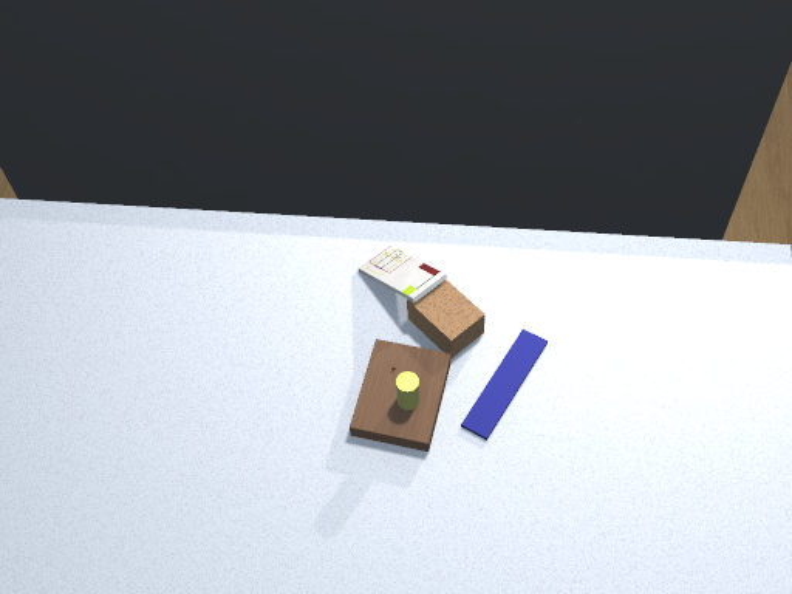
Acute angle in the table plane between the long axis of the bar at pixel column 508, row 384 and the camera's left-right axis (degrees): 58 degrees
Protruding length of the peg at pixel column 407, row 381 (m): 0.04 m
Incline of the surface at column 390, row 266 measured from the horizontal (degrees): 25 degrees
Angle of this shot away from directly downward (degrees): 34 degrees
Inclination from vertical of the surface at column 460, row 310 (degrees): 90 degrees
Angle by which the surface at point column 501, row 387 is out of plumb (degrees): 90 degrees
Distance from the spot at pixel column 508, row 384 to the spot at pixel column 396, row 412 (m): 0.13 m
